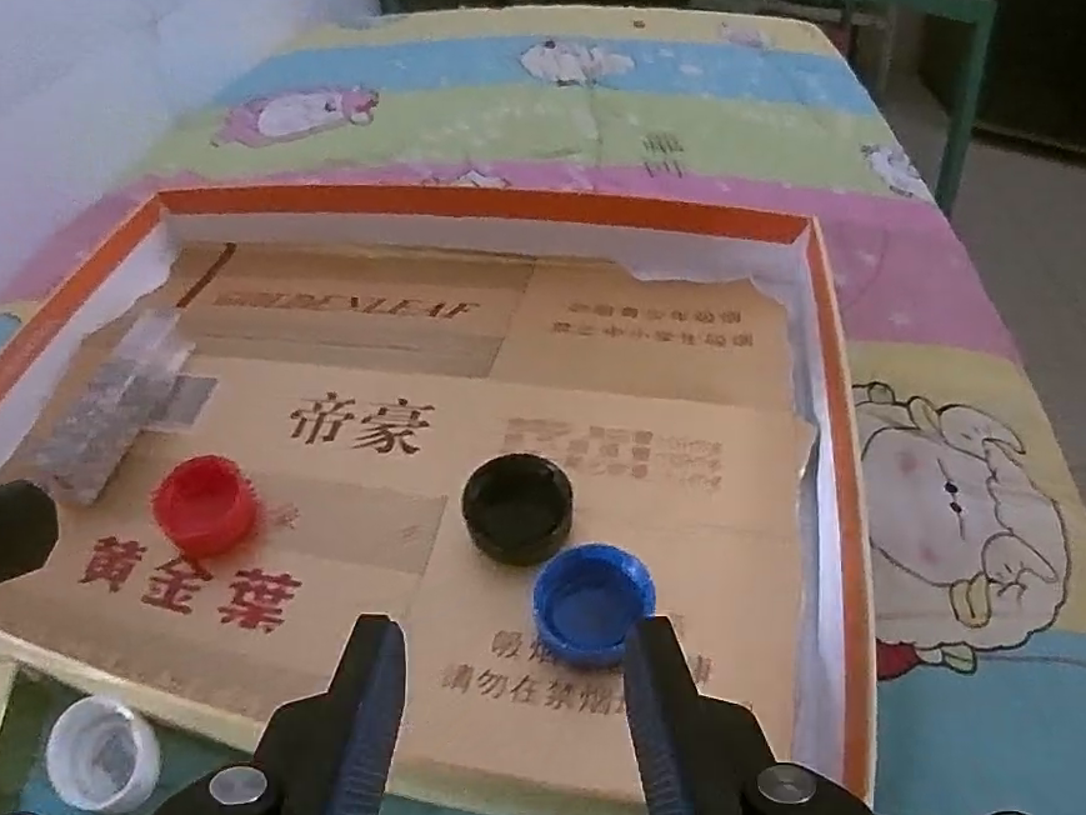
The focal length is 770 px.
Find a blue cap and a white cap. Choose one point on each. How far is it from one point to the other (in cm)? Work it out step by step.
Blue cap: pixel (591, 601), depth ~ 19.1 cm
White cap: pixel (104, 754), depth ~ 16.6 cm
Offset in the image plane ~ 13.2 cm
Depth offset = 19.1 - 16.6 = 2.5 cm
Total distance = sqrt(offset in the image plane**2 + depth offset**2) = sqrt(13.2**2 + 2.5**2) = 13.4 cm
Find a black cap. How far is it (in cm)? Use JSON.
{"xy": [519, 504], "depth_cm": 21.0}
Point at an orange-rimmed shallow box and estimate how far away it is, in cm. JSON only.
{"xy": [835, 458], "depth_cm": 20.8}
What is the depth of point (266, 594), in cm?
20.7
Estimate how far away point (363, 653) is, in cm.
10.6
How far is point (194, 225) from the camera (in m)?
0.341
